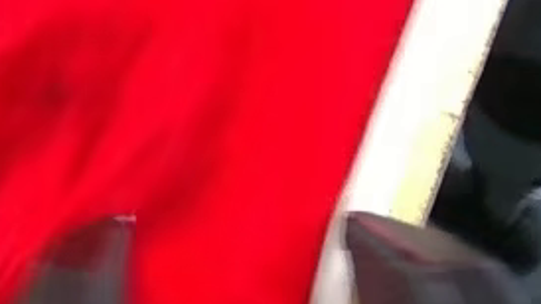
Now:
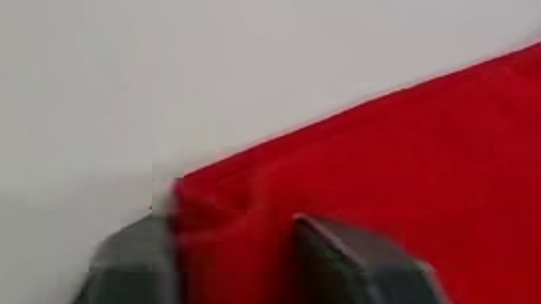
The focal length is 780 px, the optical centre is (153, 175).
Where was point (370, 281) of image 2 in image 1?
on the gripper
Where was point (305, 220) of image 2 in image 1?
on the gripper
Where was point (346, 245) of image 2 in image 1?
on the gripper
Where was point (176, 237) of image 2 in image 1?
on the gripper
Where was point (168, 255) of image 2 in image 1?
on the gripper
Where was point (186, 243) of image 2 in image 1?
on the gripper
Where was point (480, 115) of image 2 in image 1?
out of view
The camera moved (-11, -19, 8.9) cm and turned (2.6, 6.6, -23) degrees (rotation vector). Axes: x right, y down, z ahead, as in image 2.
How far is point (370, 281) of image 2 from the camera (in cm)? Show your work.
Match in image 1: it moves with the camera, so can't triangulate
Depth ≈ 7.2 cm
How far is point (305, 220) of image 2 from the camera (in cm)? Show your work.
Match in image 1: it moves with the camera, so can't triangulate
Depth ≈ 9.4 cm
